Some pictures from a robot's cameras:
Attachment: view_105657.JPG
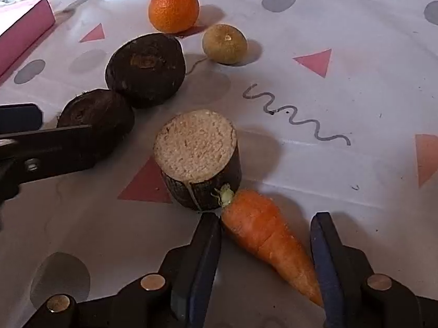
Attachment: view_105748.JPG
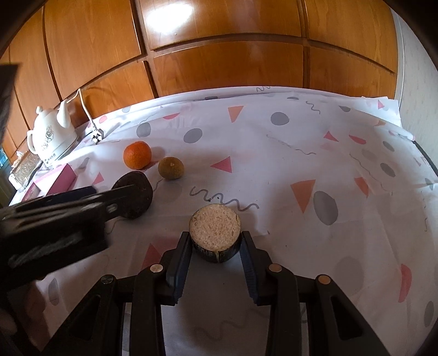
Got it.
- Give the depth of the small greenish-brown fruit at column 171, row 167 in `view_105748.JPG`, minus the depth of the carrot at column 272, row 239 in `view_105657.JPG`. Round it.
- 6 cm.
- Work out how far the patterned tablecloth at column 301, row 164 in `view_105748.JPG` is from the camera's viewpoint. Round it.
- 17 cm.
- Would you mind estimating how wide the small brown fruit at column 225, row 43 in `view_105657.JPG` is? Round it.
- 3 cm.
